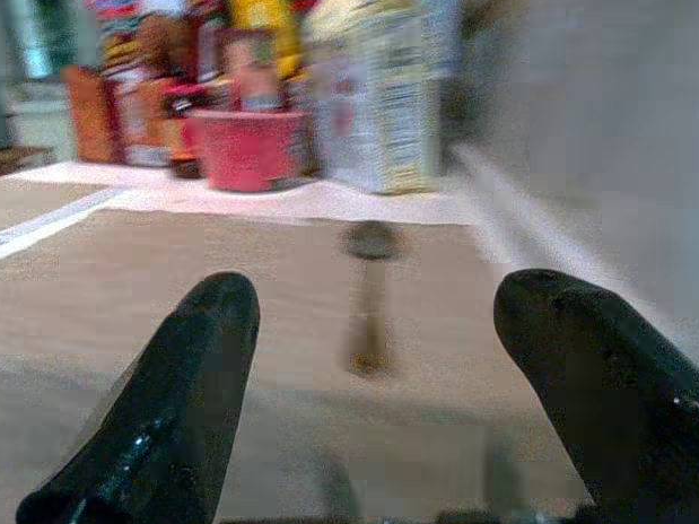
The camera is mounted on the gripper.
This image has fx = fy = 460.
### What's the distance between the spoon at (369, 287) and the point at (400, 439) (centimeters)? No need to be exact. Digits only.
9

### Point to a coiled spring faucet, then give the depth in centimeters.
can't see any coiled spring faucet

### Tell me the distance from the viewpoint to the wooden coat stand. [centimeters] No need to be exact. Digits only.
can't see any wooden coat stand

